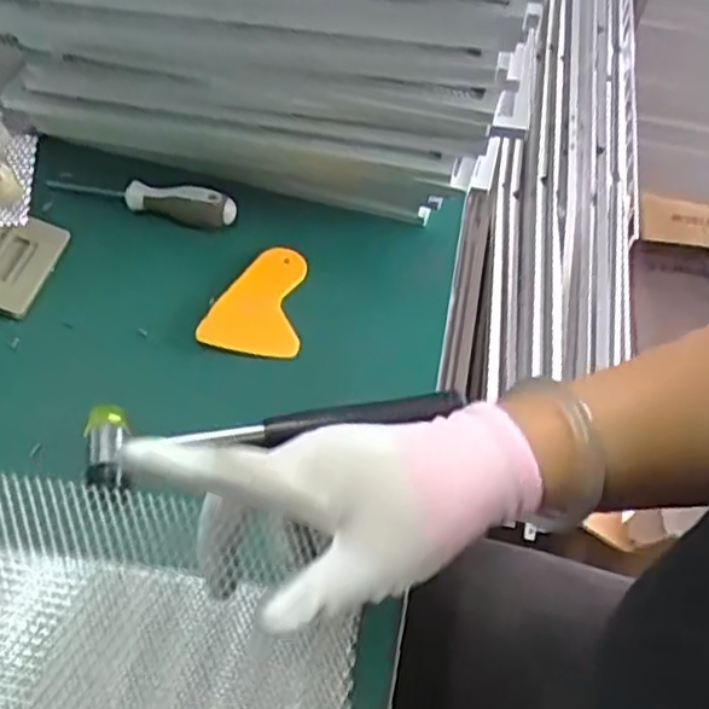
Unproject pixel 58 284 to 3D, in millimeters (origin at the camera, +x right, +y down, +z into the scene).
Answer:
(-219, -52, 599)

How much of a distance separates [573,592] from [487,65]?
399mm

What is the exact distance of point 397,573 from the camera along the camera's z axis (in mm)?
360

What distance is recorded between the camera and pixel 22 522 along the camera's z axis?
1.205 feet

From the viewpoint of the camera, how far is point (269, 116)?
561mm

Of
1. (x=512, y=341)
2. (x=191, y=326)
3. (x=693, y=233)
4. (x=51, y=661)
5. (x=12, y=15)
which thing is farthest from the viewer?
(x=693, y=233)

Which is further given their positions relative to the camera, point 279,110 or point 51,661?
point 279,110

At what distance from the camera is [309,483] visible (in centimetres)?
34.9

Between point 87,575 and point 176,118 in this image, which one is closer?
point 87,575

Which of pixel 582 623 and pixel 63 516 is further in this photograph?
pixel 582 623

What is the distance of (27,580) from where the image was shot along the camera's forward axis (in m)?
0.366

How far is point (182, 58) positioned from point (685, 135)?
50.19 inches

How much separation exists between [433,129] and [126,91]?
21.3 centimetres

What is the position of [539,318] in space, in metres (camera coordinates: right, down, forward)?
(0.239, -0.047, 1.058)

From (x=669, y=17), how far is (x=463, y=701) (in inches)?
50.58

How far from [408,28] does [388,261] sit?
0.203m

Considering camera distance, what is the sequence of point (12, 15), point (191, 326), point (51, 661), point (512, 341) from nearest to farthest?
point (51, 661) → point (12, 15) → point (191, 326) → point (512, 341)

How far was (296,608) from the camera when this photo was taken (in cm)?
35.3

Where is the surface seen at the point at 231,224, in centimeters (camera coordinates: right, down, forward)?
(-9.7, -10.3, 64.0)

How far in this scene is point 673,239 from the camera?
1168 millimetres

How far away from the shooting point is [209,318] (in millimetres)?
568

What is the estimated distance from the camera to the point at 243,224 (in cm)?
64.3

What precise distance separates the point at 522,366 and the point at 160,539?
0.773 metres
